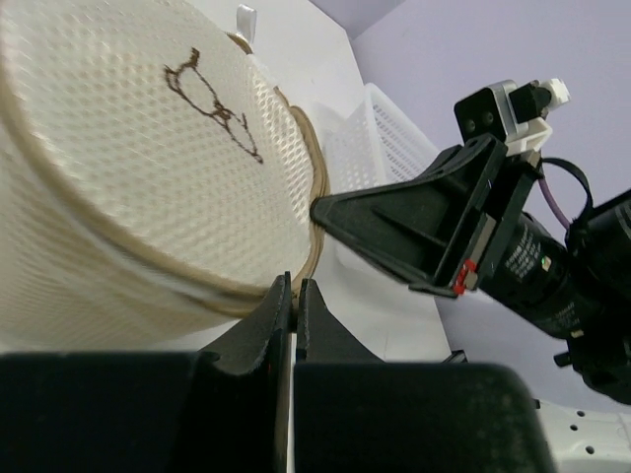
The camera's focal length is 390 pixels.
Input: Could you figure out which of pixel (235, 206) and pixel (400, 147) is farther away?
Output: pixel (400, 147)
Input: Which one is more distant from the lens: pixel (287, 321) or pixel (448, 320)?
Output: pixel (448, 320)
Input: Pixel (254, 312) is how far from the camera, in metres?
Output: approx. 0.105 m
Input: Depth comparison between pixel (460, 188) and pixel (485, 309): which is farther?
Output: pixel (485, 309)
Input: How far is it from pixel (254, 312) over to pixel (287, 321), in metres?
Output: approx. 0.012 m
